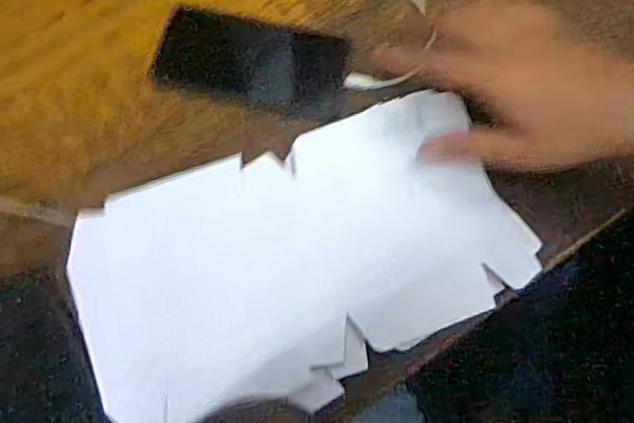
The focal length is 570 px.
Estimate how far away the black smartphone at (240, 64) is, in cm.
48.6
